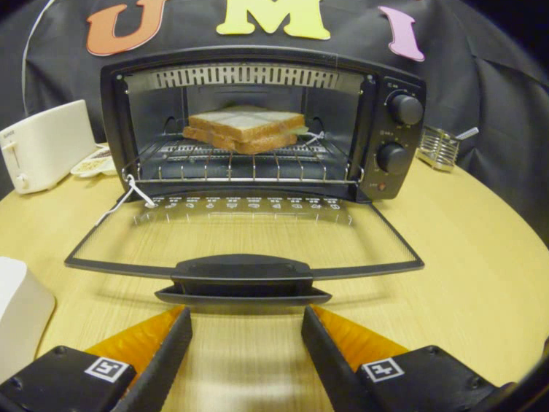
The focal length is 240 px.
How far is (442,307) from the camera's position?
0.470 feet

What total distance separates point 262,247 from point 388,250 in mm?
117

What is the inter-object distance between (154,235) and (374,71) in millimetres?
263

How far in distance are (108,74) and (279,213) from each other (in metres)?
0.229

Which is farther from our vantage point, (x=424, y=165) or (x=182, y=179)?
(x=424, y=165)

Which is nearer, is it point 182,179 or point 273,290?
point 273,290

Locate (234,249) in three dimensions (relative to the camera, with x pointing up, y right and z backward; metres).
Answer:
(-0.041, -0.032, -0.189)

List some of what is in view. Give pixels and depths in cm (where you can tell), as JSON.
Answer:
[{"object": "small pale dish", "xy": [94, 163], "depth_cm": 31.2}, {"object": "small wire rack holder", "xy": [440, 147]}, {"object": "bare wooden table", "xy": [477, 297]}, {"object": "white pop-up toaster", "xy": [45, 146]}, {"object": "toaster oven", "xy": [262, 125]}]

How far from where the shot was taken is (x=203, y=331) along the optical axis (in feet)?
0.403

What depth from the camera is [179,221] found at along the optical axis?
0.710 feet

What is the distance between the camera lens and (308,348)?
114 mm

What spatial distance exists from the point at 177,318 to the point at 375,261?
162 mm

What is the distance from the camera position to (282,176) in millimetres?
237

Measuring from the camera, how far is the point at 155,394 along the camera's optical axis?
0.056 metres

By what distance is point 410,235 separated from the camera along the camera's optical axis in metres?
0.224

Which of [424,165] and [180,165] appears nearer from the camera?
[180,165]

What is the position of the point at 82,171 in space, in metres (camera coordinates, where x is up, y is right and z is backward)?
(0.073, -0.304, -0.288)

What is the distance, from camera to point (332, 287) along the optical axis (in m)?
0.162
